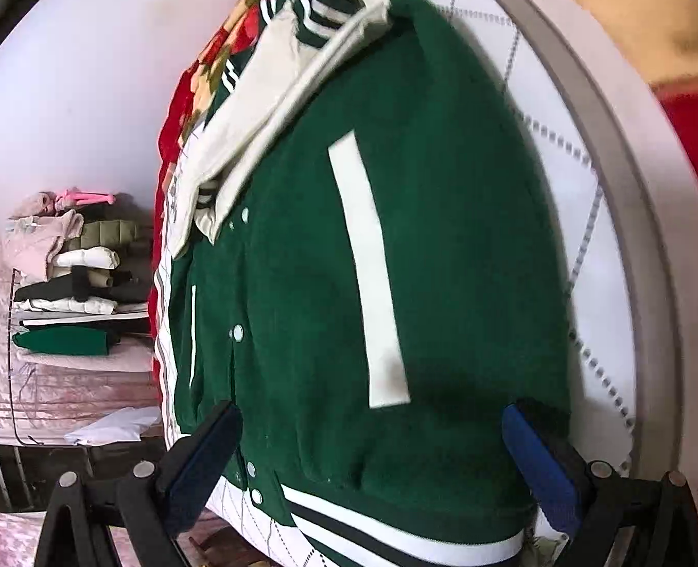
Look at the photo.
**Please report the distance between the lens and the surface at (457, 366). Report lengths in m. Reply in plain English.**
From where the picture was taken, the surface at (457, 366) is about 0.120 m away.

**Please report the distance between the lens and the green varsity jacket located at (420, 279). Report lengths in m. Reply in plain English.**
From where the picture was taken, the green varsity jacket located at (420, 279) is about 0.137 m away.

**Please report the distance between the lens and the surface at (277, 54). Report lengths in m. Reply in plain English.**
From where the picture was taken, the surface at (277, 54) is about 0.278 m away.

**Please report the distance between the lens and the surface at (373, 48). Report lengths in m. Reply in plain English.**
From where the picture was taken, the surface at (373, 48) is about 0.178 m away.

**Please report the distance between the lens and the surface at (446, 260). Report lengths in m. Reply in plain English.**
From where the picture was taken, the surface at (446, 260) is about 0.127 m away.

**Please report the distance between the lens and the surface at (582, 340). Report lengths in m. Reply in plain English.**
From where the picture was taken, the surface at (582, 340) is about 0.090 m away.

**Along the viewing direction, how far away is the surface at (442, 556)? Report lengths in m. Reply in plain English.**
The surface at (442, 556) appears at a camera distance of 0.095 m.

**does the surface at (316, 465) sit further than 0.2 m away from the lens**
No.

